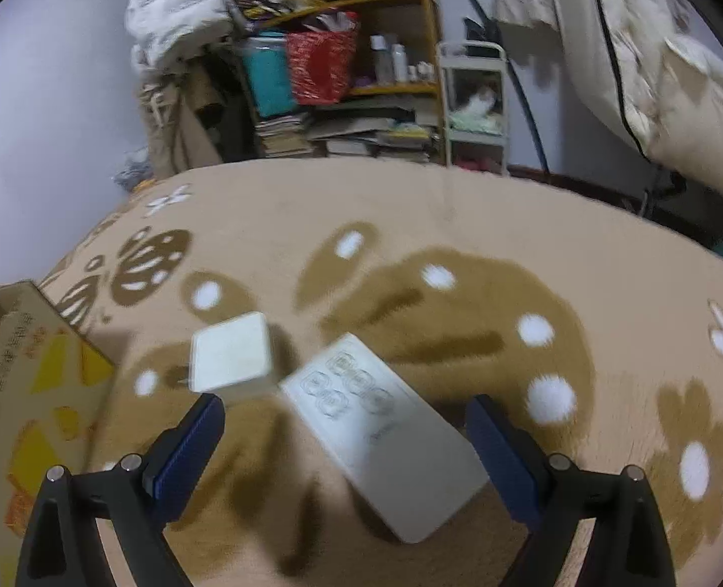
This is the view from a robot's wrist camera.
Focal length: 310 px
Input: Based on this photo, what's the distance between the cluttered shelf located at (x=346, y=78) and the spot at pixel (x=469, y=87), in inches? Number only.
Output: 15.2
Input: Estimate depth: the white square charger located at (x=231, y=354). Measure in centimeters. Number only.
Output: 16.1
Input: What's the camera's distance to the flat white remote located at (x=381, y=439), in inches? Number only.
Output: 4.9
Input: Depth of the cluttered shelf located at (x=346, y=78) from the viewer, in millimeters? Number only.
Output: 778
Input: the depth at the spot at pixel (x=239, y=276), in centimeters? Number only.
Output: 23.4
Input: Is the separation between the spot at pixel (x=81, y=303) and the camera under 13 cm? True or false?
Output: false
